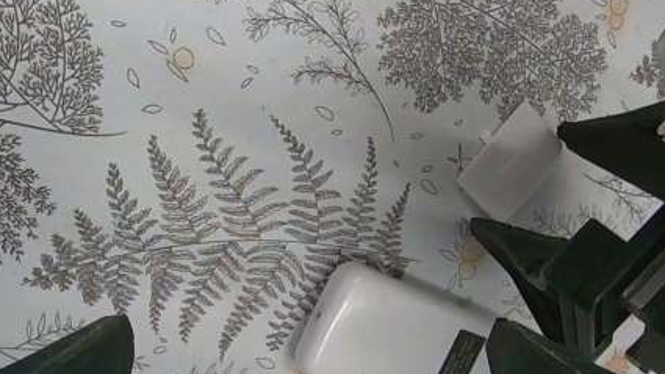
The gripper tips — how far from the patterned cloth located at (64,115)?
Answer:
127 millimeters
teleop check: sideways distance from claw to the remote?
Answer:
Right by 37 millimeters
Suppose you drive the end effector forward by 100 millimeters. Would you still come up short of the remote? Reply YES or NO.
Answer:
NO
